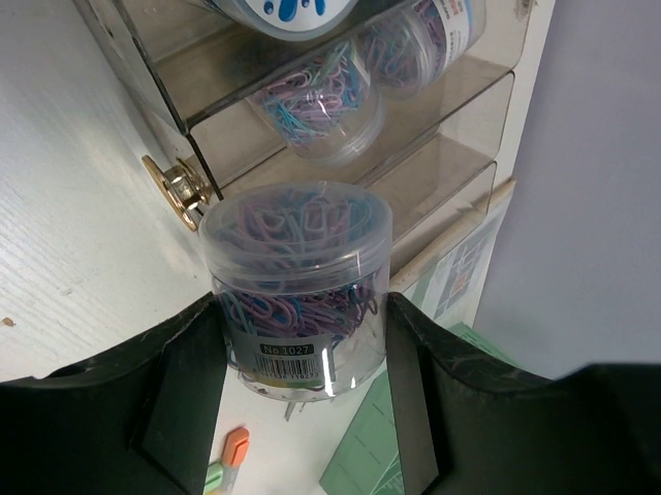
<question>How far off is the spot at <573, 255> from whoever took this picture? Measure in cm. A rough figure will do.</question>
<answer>56</answer>
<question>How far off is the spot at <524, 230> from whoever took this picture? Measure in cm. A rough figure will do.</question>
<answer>60</answer>
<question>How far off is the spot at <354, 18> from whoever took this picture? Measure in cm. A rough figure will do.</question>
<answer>17</answer>
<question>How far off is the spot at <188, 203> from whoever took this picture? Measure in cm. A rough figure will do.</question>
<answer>18</answer>
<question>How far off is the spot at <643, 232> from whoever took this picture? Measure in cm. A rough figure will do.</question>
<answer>46</answer>
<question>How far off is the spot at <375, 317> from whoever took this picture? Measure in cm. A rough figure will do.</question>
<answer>13</answer>
